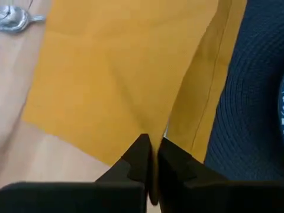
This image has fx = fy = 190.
Determine whether pixel 125,157 or the spoon at 10,18 is closer to the camera. Reply in plain English.
=> Should be pixel 125,157.
I need to know if pixel 263,81 is closer than 40 centimeters to the camera.
=> Yes
How far from the camera would you say pixel 250,66 is? A rough figure will do. Reply in plain English.
=> That's 21 centimeters.
Between pixel 248,177 and pixel 5,60, what's closest to the camera? Reply in plain English.
=> Should be pixel 248,177.
How much distance separates the camera from pixel 60,86? A rough figure will do. Reply in plain English.
=> Somewhere near 24 centimeters.
